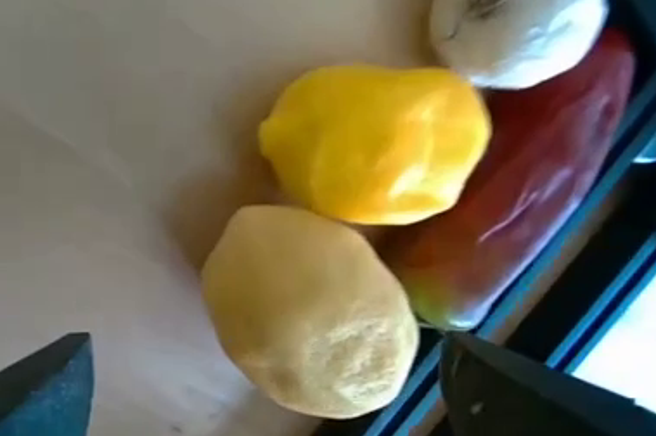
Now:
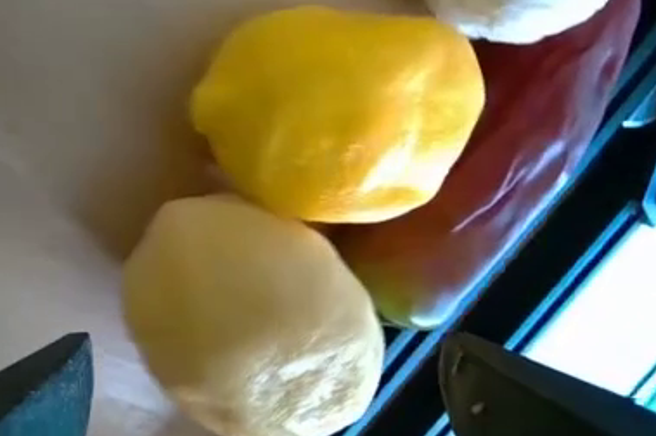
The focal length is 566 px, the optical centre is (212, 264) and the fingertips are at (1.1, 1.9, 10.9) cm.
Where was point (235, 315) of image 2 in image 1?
[291, 290]
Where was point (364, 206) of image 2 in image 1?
[393, 210]
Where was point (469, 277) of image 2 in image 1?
[495, 285]
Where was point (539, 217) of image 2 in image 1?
[559, 236]
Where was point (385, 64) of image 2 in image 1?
[402, 100]
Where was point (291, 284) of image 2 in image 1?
[335, 267]
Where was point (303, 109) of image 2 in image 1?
[340, 134]
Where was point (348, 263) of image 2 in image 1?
[385, 263]
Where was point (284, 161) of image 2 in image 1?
[328, 172]
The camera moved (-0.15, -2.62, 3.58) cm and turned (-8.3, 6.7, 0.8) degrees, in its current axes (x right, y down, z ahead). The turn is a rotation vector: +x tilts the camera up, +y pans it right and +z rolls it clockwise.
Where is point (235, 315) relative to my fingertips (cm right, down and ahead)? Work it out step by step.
Same point in image 1: (291, 290)
Lens distortion: small
Corrected for the turn = (291, 290) rotated by (8.3, -6.7, -0.8) degrees = (224, 207)
Shift in y = 207 − 315 = -108 px
Pixels from centre = 207 − 264 = -57 px
Depth = (focal length × move down − pixels from centre × move ahead) / shift = (566 × (-2.62) − (-57) × 3.58) / (-108) = (-1482.92 − (-204.06)) / (-108) = -1278.86 / (-108) = 11.8 cm
Right of the camera = (x − centre x) × depth / focal length = (235 − 212) × 11.8 / 566 = 0.5 cm
Down from the camera = (y − centre y) × depth / focal length = (315 − 264) × 11.8 / 566 = 1.1 cm
From the fingertips = (right, down, depth) − fingertips = (0.5, 1.1, 11.8) − (1.1, 1.9, 10.9) = (-0.6, -0.8, 0.9) cm
Between the fingers? maybe
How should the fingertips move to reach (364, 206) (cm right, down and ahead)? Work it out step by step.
Same point in image 1: (393, 210)
Lens distortion: small
Corrected for the turn = (393, 210) rotated by (8.3, -6.7, -0.8) degrees = (324, 126)
Shift in y = 126 − 206 = -80 px
Pixels from centre = 126 − 264 = -138 px
Depth = (focal length × move down − pixels from centre × move ahead) / shift = (566 × (-2.62) − (-138) × 3.58) / (-80) = (-1482.92 − (-494.04)) / (-80) = -988.88 / (-80) = 12.4 cm
Right of the camera = (x − centre x) × depth / focal length = (364 − 212) × 12.4 / 566 = 3.3 cm
Down from the camera = (y − centre y) × depth / focal length = (206 − 264) × 12.4 / 566 = -1.3 cm
From the fingertips = (right, down, depth) − fingertips = (3.3, -1.3, 12.4) − (1.1, 1.9, 10.9) = (2.2, -3.2, 1.5) cm
Between the fingers? no
